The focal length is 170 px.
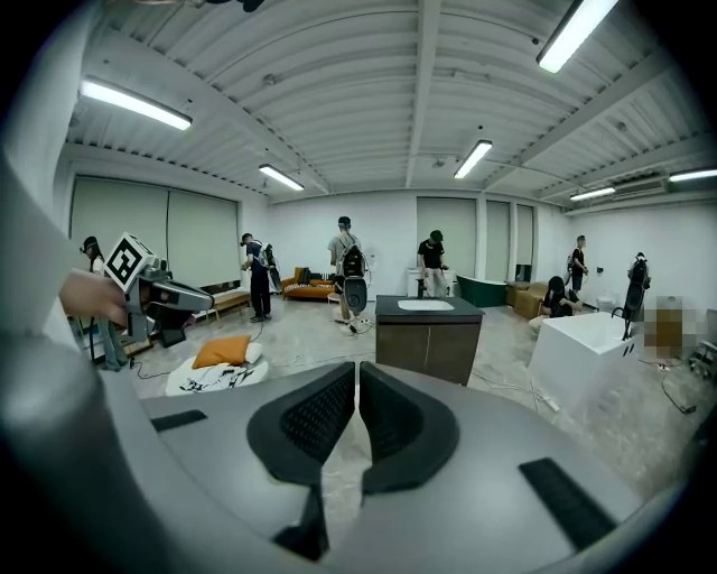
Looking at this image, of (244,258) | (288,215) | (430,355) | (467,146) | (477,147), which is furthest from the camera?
(288,215)

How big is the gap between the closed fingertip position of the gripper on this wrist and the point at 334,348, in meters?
2.124

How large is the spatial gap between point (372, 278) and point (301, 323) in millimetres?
1973

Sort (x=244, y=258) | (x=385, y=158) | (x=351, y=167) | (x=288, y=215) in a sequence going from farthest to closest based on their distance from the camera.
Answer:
(x=288, y=215) > (x=244, y=258) > (x=351, y=167) > (x=385, y=158)

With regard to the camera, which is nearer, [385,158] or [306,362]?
[306,362]

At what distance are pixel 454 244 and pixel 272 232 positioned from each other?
4977 millimetres

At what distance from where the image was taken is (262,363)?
131.1cm

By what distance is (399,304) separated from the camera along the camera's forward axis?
1.356 metres

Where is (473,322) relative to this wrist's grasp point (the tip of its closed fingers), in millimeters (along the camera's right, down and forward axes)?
(813, 219, 965)

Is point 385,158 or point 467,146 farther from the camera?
point 385,158

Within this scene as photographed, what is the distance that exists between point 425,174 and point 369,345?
3.612 m

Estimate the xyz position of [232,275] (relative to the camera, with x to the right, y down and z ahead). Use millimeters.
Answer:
(-3226, -230, 3683)

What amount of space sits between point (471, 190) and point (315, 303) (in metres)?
4.635

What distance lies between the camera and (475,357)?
1.669m

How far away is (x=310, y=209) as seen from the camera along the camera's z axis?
166.89 inches

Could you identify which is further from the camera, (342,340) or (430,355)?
(342,340)

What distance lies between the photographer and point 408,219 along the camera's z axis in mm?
3813

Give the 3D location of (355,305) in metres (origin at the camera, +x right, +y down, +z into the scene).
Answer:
(-0.062, 0.267, 2.125)

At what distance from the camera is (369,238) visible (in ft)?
13.301

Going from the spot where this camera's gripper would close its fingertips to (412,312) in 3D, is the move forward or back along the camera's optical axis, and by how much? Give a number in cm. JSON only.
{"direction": "forward", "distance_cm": 105.9}

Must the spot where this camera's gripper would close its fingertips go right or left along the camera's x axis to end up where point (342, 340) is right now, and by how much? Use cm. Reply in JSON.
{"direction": "left", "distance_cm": 24.7}

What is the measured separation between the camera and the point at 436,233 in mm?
3019

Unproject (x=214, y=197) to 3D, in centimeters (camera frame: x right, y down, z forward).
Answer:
(-326.7, -193.6, 285.6)

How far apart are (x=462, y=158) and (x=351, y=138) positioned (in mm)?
1956

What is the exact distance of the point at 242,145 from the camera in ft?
5.995

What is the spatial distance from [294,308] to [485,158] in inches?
188.04

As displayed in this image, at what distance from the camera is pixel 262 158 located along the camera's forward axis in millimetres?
2336
